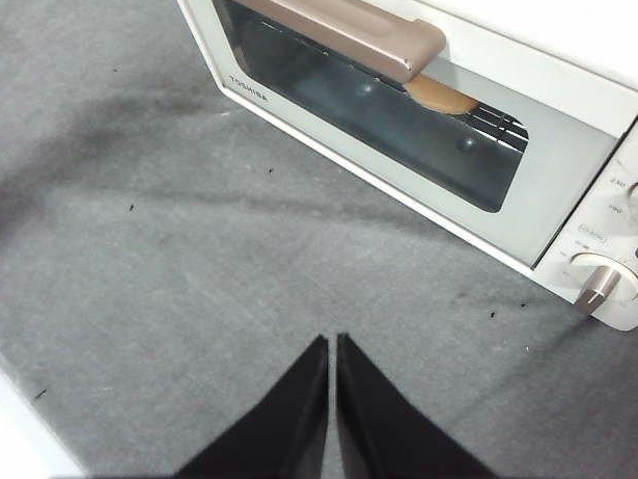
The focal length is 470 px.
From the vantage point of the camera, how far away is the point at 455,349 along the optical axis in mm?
325

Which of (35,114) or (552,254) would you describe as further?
(35,114)

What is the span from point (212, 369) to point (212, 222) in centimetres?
12.3

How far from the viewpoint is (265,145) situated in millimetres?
428

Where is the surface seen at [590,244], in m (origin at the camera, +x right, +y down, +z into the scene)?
(0.141, 0.003, 0.242)

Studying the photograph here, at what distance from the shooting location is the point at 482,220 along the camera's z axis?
30.2 centimetres

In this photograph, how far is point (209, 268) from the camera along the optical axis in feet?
1.250

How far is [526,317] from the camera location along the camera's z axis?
328 mm

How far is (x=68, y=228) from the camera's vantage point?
0.417 metres

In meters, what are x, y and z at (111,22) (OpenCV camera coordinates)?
(-0.234, -0.245, 0.535)

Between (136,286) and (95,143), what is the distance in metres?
0.164

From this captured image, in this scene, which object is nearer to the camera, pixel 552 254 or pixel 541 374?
pixel 552 254

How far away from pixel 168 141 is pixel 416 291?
270 millimetres

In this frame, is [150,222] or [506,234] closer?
[506,234]

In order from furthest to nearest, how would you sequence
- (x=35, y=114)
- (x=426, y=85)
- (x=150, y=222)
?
1. (x=35, y=114)
2. (x=150, y=222)
3. (x=426, y=85)

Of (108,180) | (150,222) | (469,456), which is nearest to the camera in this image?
(469,456)

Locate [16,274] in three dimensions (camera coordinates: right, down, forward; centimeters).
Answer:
(-25.6, 3.0, 40.3)

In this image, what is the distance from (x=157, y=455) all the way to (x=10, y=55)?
0.476m

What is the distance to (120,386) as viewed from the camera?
1.141ft

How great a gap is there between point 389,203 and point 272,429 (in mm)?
319

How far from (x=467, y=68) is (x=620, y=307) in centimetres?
17.0

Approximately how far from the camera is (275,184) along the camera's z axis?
0.408 meters

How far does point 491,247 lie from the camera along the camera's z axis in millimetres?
319
